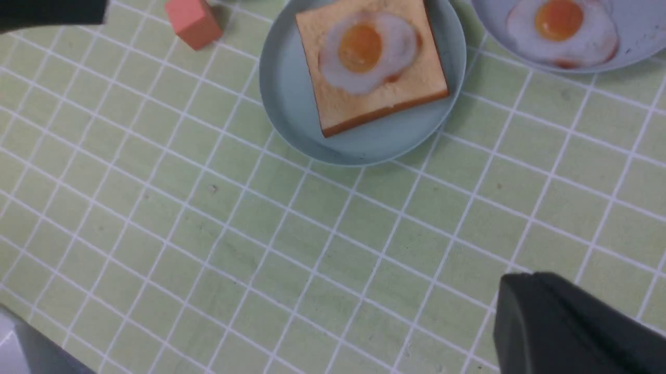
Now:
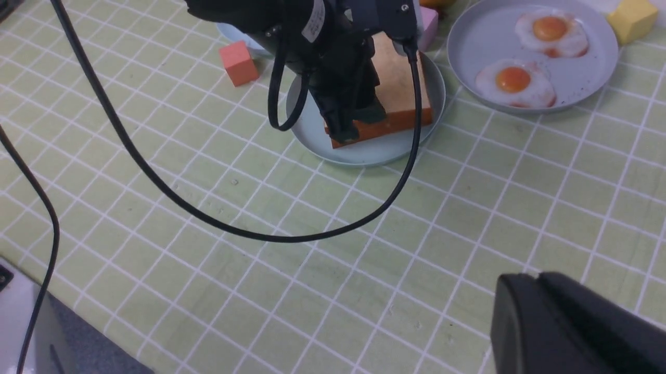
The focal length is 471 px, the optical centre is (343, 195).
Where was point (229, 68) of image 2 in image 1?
[180, 32]
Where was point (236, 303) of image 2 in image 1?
[233, 341]
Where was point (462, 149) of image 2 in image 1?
[490, 130]
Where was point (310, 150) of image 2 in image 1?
[294, 146]
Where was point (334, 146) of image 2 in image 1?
[325, 135]
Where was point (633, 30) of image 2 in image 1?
out of view
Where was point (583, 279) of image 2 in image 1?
[643, 309]
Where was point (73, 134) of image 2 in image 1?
[21, 131]
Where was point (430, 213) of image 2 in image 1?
[450, 224]
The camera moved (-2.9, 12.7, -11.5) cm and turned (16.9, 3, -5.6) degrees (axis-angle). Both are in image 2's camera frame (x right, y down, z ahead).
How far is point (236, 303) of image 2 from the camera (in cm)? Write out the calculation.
Match in image 1: (233, 341)
Lens distortion: small
Without the rotation = (233, 341) rotated by (-16.9, -3, 5.6) degrees = (164, 502)
Shift in y = 502 − 303 = 199 px
Pixels from centre = 502 − 195 = 307 px
Depth = (focal length × move down − pixels from centre × move ahead) / shift = (471 × 12.7 − 307 × (-11.5)) / 199 = (5981.7 − (-3530.5)) / 199 = 9512.2 / 199 = 47.8 cm
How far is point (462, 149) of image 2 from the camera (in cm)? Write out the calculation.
Match in image 1: (490, 130)
Lens distortion: small
Without the rotation = (490, 130) rotated by (-16.9, -3, 5.6) degrees = (463, 283)
Shift in y = 283 − 149 = 134 px
Pixels from centre = 283 − 195 = 88 px
Depth = (focal length × move down − pixels from centre × move ahead) / shift = (471 × 12.7 − 88 × (-11.5)) / 134 = (5981.7 − (-1012)) / 134 = 6993.7 / 134 = 52.2 cm
